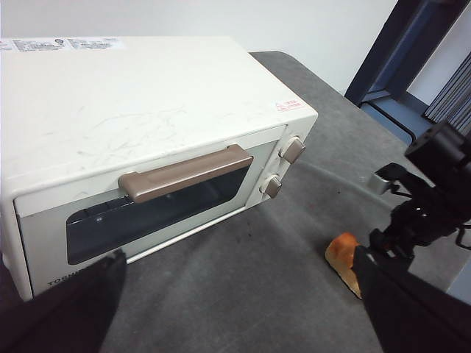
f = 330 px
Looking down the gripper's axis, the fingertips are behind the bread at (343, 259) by 33.3 cm.
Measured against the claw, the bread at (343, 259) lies right.
